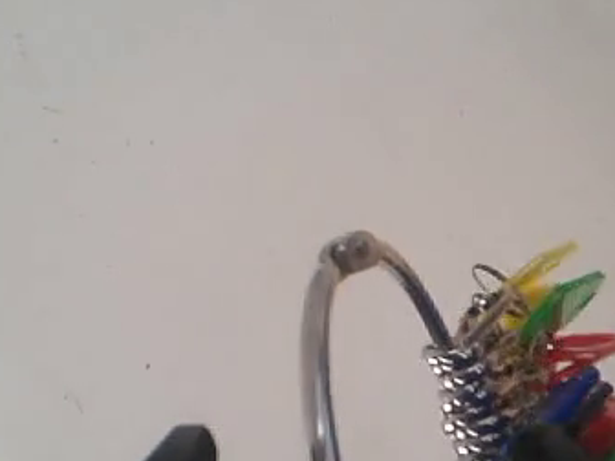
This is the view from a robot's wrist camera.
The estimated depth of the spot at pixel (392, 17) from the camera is 42.5 cm.
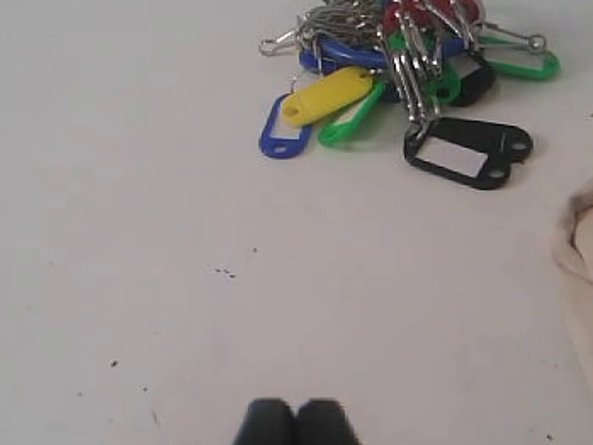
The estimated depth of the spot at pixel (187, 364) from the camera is 29.7 cm.
